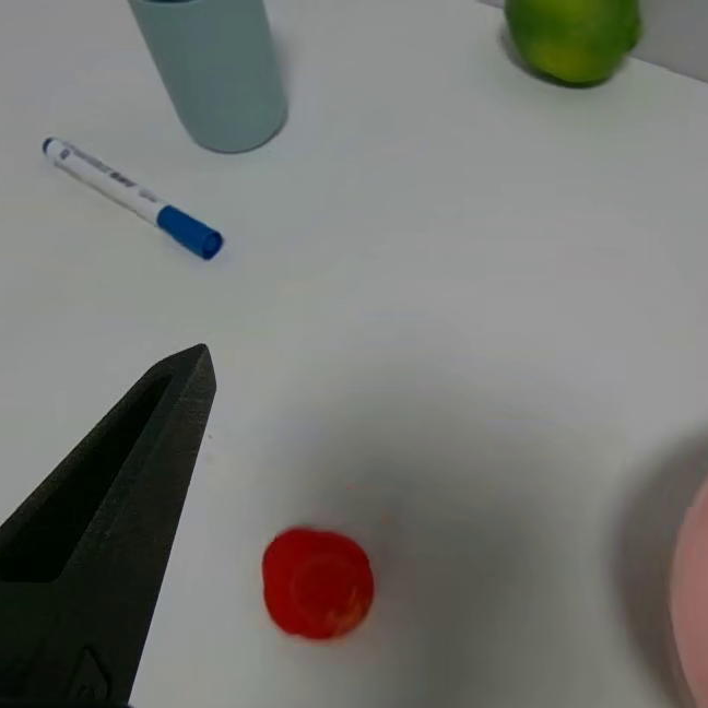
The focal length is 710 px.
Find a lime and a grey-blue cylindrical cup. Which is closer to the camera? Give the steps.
Lime: pixel (574, 36), depth ≈ 43.6 cm
Grey-blue cylindrical cup: pixel (210, 42), depth ≈ 37.7 cm
Depths: 37.7 < 43.6
Closer to the camera: grey-blue cylindrical cup
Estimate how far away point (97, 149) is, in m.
0.458
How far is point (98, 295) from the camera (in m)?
0.401
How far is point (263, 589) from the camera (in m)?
0.297
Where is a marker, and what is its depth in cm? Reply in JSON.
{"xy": [200, 238], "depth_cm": 39.9}
